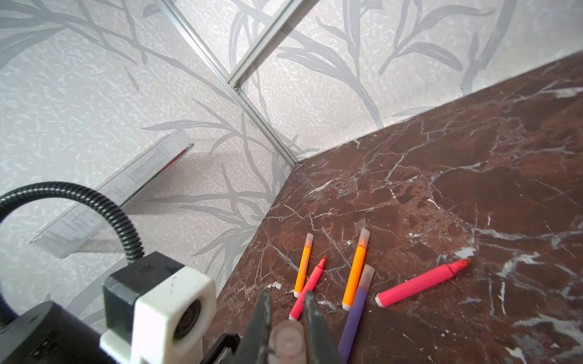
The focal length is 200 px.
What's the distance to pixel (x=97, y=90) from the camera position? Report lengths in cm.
Approx. 54.3 cm
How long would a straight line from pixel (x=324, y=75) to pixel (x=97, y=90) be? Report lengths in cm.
Approx. 62.2 cm
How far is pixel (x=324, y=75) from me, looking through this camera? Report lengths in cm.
Approx. 60.9 cm
